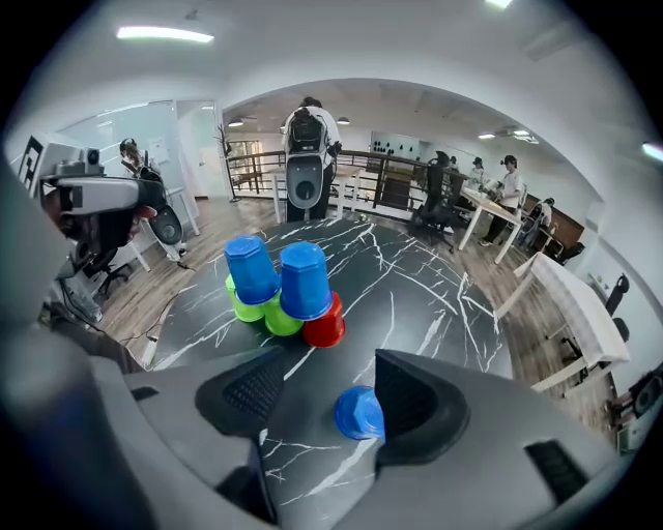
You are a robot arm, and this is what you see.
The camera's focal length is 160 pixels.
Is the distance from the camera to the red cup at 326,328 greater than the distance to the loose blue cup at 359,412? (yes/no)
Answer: yes
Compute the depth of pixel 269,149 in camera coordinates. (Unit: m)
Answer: Maybe 4.227 m.
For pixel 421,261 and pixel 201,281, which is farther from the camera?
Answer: Pixel 421,261 is further.
